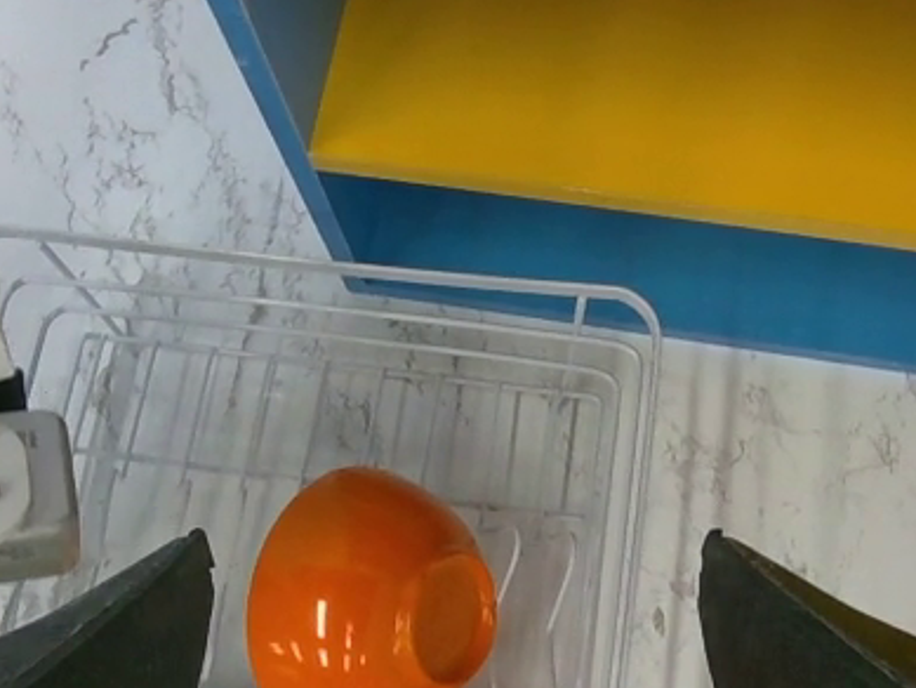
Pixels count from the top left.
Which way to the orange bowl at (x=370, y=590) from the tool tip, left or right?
left
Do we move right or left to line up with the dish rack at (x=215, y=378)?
left
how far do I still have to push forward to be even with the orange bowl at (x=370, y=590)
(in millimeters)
about 96 mm
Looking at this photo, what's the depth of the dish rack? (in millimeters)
about 497 mm
